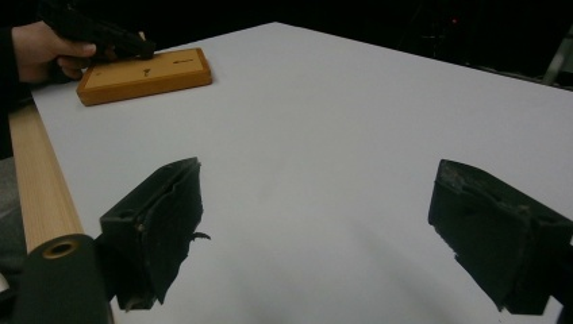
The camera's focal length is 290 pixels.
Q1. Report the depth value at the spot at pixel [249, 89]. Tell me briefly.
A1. About 40.0 centimeters from the camera.

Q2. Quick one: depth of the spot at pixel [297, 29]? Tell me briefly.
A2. Roughly 64.4 centimeters from the viewpoint.

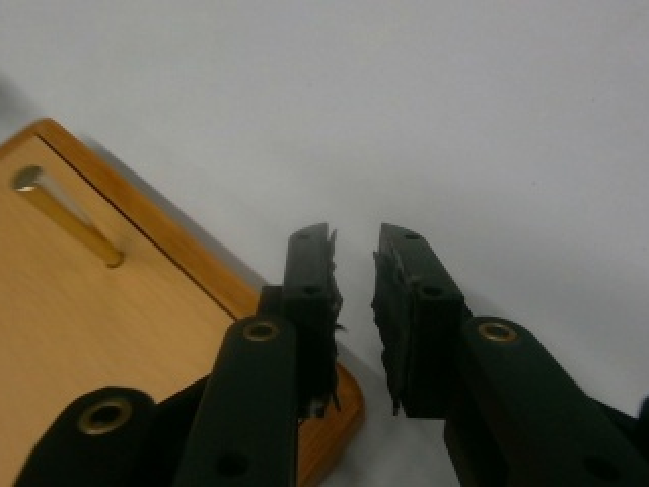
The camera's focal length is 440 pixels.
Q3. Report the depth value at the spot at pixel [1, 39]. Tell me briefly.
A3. About 25.5 centimeters from the camera.

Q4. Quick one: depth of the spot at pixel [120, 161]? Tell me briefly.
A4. Roughly 18.8 centimeters from the viewpoint.

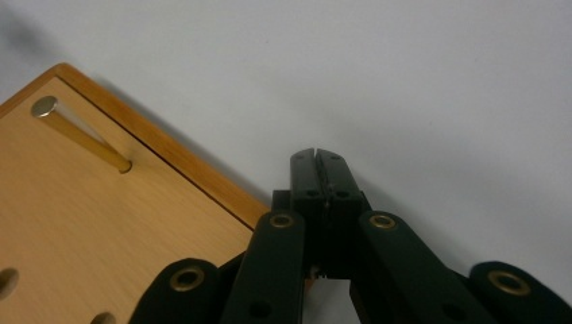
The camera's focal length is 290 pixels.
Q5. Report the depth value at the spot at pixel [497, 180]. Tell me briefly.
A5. About 11.8 centimeters from the camera.

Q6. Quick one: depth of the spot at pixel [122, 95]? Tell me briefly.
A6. Roughly 16.8 centimeters from the viewpoint.

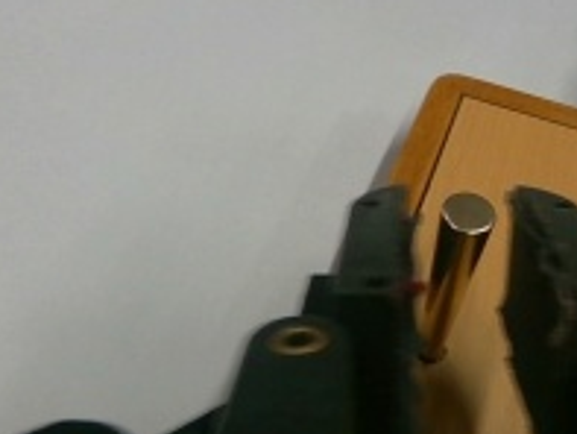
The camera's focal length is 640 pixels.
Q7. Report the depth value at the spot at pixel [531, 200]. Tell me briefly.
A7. About 8.8 centimeters from the camera.

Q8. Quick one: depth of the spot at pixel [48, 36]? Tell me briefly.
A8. Roughly 22.0 centimeters from the viewpoint.

